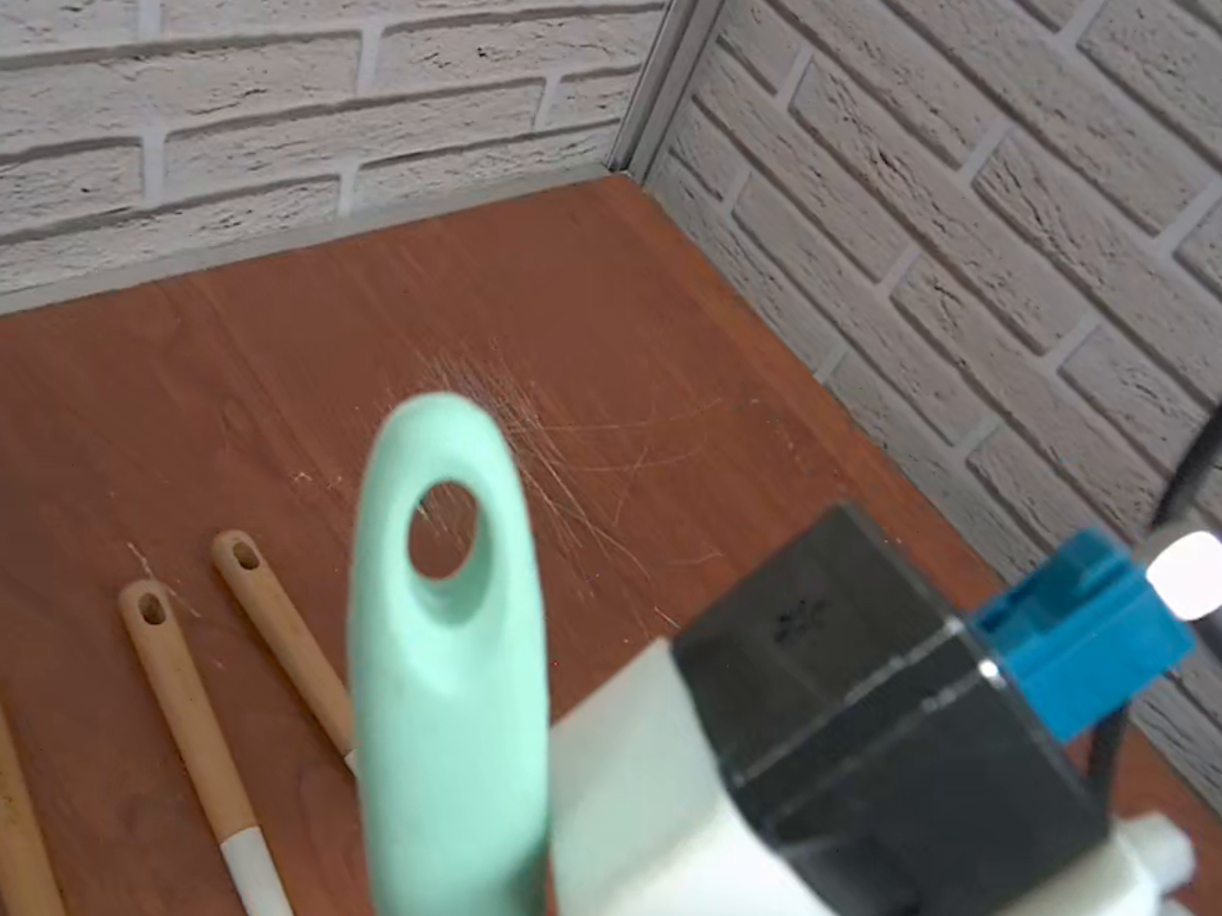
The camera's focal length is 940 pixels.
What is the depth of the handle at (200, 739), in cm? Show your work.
True span ≈ 12.0 cm
Opposite edges: (137, 581), (237, 831)
Apparent span = sqrt((237 - 137)^2 + (831 - 581)^2) = 269 px
Depth = focal length * true span / apparent span = 940 * 12.0 / 269 = 41.9 cm
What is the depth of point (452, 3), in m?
0.58
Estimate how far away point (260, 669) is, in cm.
44.9
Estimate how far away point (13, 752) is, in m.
0.39
